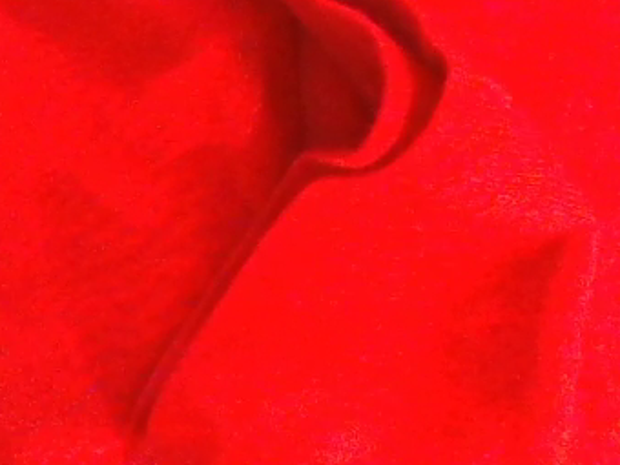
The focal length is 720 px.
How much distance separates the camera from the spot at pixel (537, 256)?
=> approximately 4.5 in
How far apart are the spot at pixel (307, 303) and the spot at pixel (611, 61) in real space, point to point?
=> approximately 2.6 in
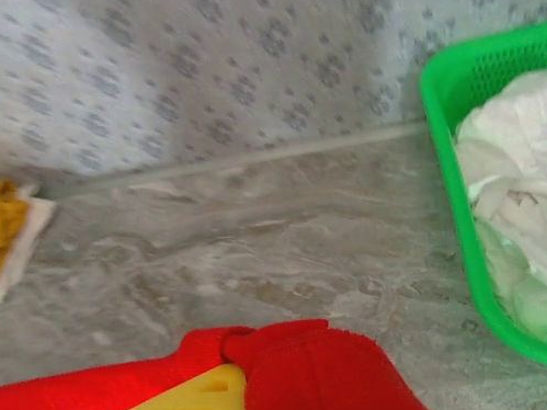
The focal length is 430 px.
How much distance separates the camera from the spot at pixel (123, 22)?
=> approximately 19.6 in
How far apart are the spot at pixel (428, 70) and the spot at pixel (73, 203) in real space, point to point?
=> approximately 22.1 in
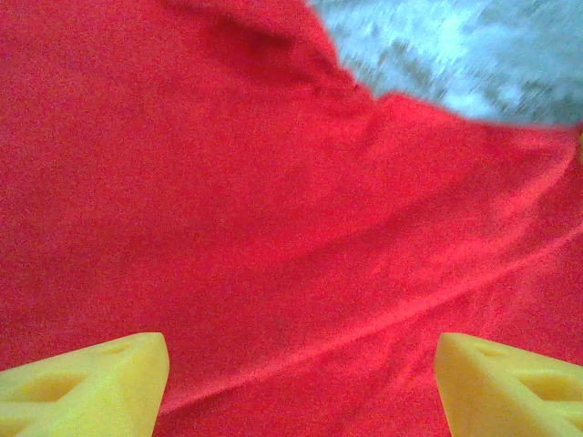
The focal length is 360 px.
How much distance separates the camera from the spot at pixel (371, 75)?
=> approximately 7.3 in
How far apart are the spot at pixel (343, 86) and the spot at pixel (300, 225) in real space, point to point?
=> approximately 2.8 in
